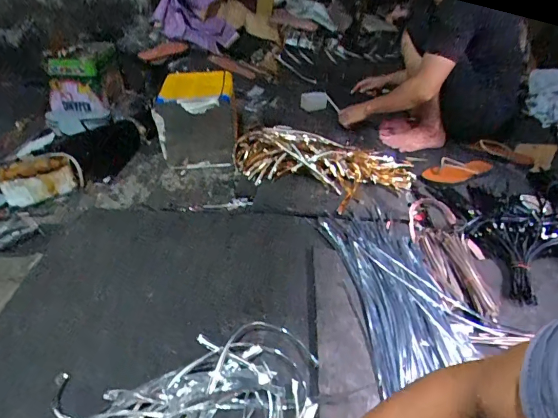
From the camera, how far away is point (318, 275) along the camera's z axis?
0.93 m

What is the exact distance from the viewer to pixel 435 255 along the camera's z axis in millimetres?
979

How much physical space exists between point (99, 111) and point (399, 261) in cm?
137.9

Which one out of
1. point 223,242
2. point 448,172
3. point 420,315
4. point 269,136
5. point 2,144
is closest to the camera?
point 420,315

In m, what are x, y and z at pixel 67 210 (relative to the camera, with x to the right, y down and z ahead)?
(-0.601, 0.005, 1.157)

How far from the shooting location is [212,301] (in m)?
0.85

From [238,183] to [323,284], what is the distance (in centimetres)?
50.0

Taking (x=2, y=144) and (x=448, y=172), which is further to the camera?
(x=2, y=144)

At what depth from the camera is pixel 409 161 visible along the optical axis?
133.5cm

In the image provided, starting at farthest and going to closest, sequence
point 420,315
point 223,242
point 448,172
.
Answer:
1. point 448,172
2. point 223,242
3. point 420,315

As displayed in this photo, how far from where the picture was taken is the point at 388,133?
1481 millimetres

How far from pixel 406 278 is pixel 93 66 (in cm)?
146.9

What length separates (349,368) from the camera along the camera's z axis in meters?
0.77

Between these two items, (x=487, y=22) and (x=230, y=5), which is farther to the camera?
(x=230, y=5)

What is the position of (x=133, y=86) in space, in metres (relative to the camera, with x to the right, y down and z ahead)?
(-0.628, -0.526, 1.749)

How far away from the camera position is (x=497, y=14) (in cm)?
106.3

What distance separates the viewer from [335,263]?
96.2 cm

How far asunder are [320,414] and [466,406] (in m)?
0.41

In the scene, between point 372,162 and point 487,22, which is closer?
point 487,22

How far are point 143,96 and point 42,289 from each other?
1.10m

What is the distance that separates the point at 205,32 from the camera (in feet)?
7.23

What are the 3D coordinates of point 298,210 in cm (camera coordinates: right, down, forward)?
(5.3, 0.5, 111.5)

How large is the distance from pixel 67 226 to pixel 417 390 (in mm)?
1009
